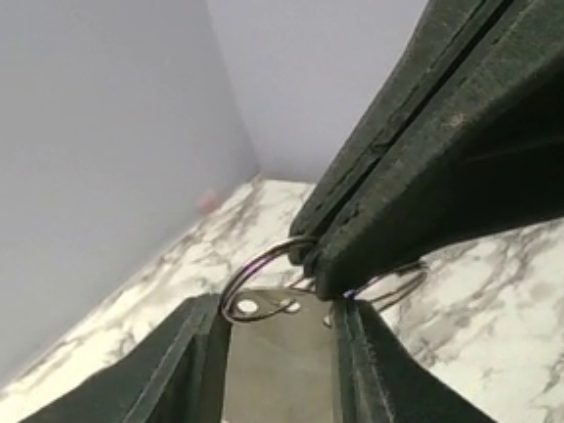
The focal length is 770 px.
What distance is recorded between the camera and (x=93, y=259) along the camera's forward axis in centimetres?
87.2

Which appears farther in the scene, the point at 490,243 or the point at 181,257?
the point at 181,257

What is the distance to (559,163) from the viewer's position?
15.8 cm

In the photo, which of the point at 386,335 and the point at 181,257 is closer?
the point at 386,335

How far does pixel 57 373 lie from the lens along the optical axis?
0.780 metres

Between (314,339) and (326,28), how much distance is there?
760mm

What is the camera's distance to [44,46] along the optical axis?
793mm

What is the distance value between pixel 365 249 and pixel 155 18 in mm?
812

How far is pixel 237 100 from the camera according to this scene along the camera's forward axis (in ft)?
3.363

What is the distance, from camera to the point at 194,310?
13.6cm

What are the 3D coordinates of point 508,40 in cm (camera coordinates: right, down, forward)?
(3.7, -2.8, 12.6)

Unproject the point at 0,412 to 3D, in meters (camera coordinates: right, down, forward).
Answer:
(-0.271, 0.194, 0.747)

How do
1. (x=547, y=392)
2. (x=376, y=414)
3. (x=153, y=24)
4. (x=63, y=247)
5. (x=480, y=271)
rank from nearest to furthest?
1. (x=376, y=414)
2. (x=547, y=392)
3. (x=480, y=271)
4. (x=63, y=247)
5. (x=153, y=24)

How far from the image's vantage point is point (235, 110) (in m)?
1.027

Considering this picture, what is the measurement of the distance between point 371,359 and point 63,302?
0.785 m

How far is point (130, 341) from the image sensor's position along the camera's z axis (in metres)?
0.791

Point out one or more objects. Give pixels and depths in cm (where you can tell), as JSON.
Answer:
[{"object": "ring", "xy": [253, 273]}, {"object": "flat grey key", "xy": [277, 418], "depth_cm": 17.1}]

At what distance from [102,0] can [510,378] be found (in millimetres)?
574
